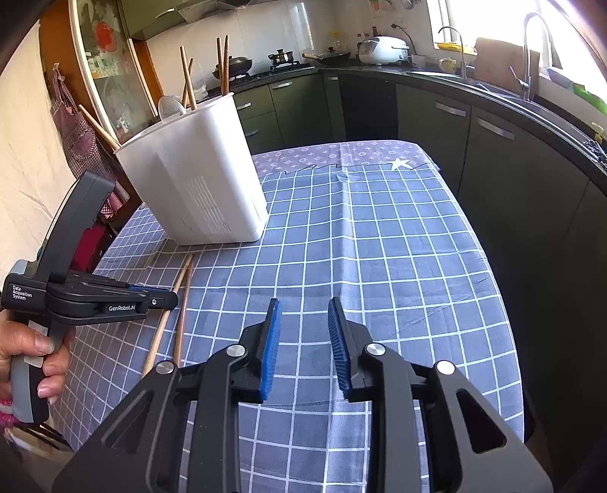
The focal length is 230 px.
Kindly provide the distance between the spot at (247,126) and the white utensil holder at (197,178). Between the spot at (247,126) and the white utensil holder at (197,178), the distance is 158.8 cm.
Depth to the white utensil holder at (197,178), please. The distance from the camera to the white utensil holder at (197,178) is 20.0 cm.
which one closer to camera, the spot at (247,126) or the checked tablecloth at (379,247)? Weighing the spot at (247,126) against the checked tablecloth at (379,247) for camera distance, the nearer is the checked tablecloth at (379,247).
please estimate depth for the spoon at (170,107) Relative to the camera, the spoon at (170,107) sits at a depth of 18.1 cm.
Check whether the distance from the camera to the spot at (330,149) is below 20 cm. Return a boolean. false
Tell me the distance from the viewpoint to the spot at (331,244). The spot at (331,244) appears at a camera distance of 23.6 cm.
